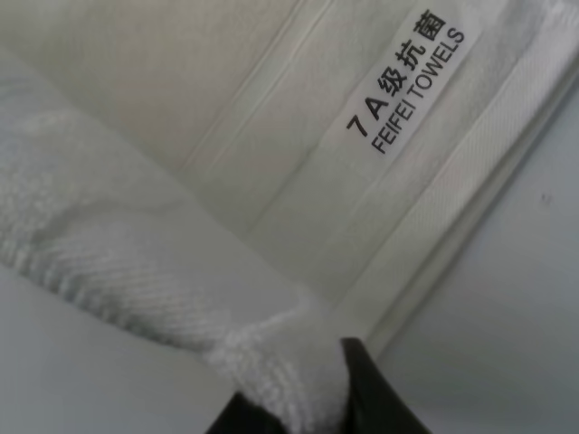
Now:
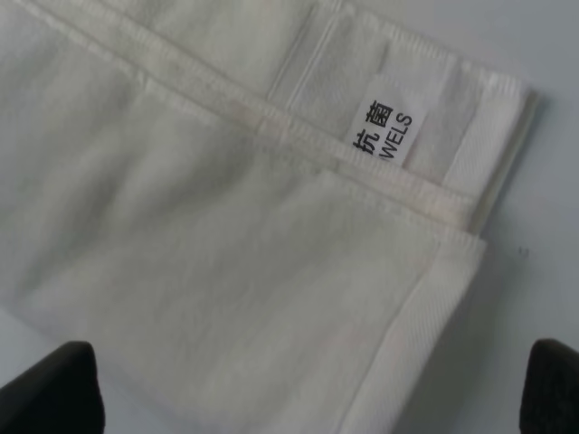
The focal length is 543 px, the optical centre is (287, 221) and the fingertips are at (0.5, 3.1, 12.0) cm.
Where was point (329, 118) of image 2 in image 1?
[375, 19]
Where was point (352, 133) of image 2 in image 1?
[396, 42]
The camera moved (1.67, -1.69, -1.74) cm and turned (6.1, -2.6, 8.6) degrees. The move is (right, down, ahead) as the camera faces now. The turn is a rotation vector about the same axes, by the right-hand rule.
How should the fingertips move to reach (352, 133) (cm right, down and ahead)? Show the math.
Match in image 1: (396, 42)
Lens distortion: small
With the camera's turn undone = (396, 42) rotated by (-6.1, 2.6, -8.6) degrees = (395, 87)
Shift in y = 87 - 133 = -46 px
Pixels from centre = 87 - 221 = -134 px
Depth = (focal length · move down - pixels from centre · move ahead) / shift = (543 · (-1.69) - (-134) · (-1.74)) / (-46) = (-917.67 - 233.16) / (-46) = -1150.83 / (-46) = 25.0 cm
Right of the camera = (x - centre x) · depth / focal length = (352 - 287) · 25.0 / 543 = 3.0 cm
Down from the camera = (y - centre y) · depth / focal length = (133 - 221) · 25.0 / 543 = -4.1 cm
Offset = (right, down, depth) - fingertips = (3.0, -4.1, 25.0) - (0.5, 3.1, 12.0) = (2.5, -7.2, 13.0) cm
Is that point where the fingertips would close? no
